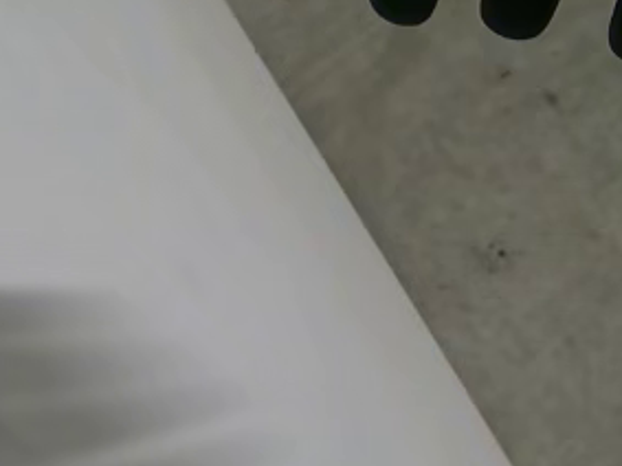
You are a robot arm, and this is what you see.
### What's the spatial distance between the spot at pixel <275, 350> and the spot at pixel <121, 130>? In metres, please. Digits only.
0.122

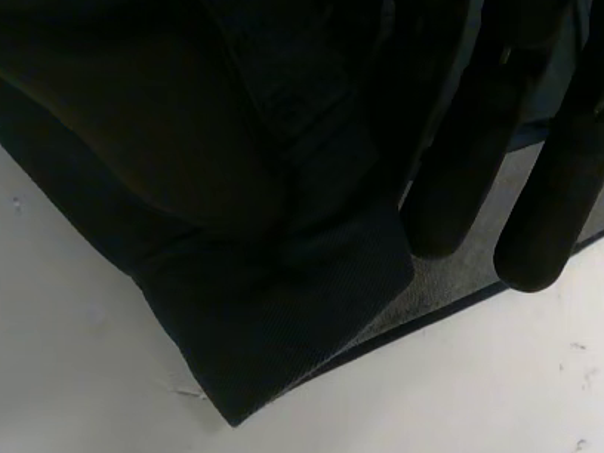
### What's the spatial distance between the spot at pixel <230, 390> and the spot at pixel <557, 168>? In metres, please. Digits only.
0.080

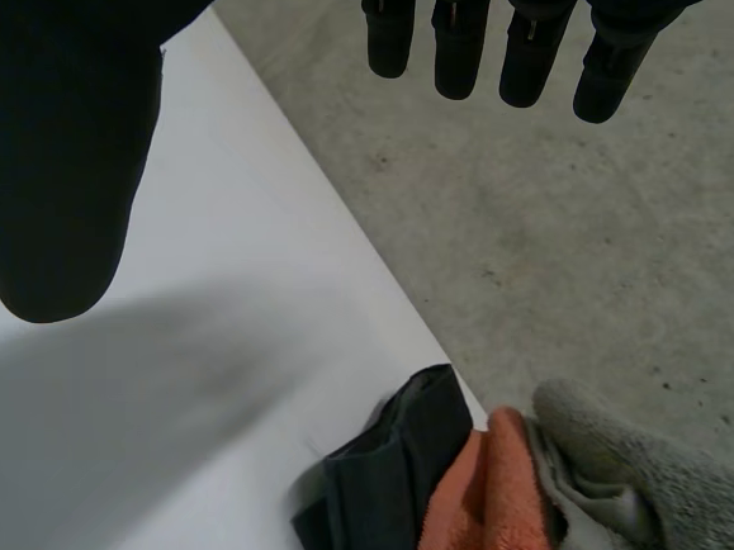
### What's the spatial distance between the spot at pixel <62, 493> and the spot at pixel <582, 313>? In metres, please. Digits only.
0.585

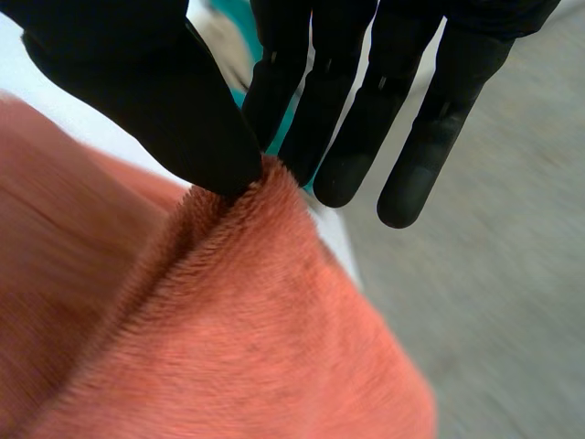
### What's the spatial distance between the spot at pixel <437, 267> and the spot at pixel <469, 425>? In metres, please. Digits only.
0.255

